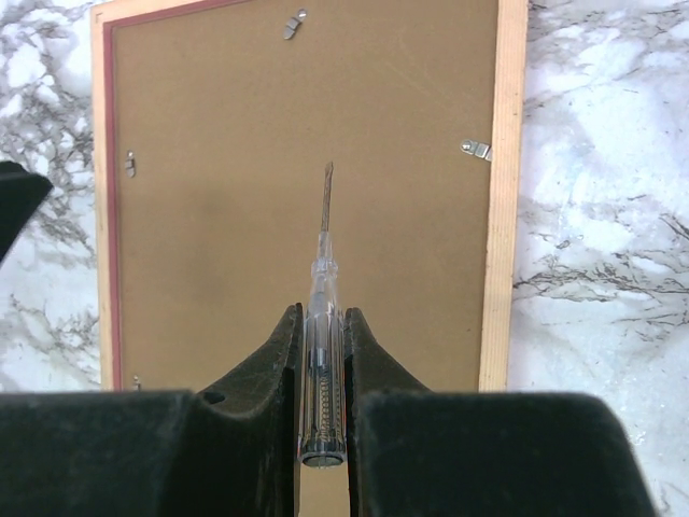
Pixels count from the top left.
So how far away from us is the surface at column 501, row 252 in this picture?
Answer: 24.6 centimeters
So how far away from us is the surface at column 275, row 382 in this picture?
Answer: 8.2 centimeters
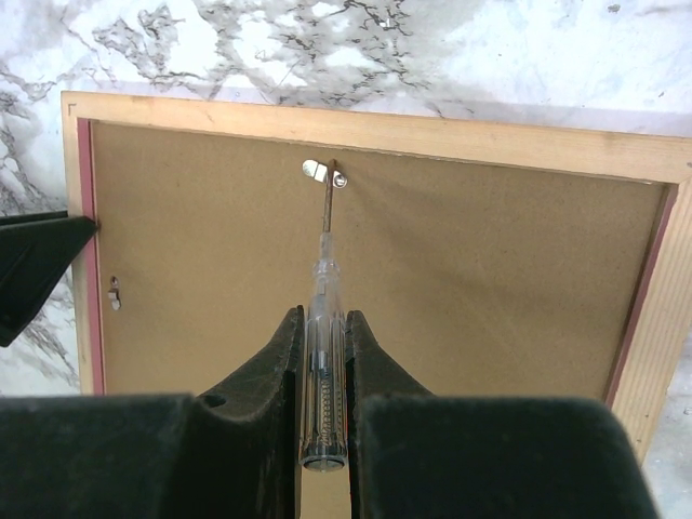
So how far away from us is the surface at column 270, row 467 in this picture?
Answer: 6.0 centimeters
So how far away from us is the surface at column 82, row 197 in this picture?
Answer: 27.2 centimeters
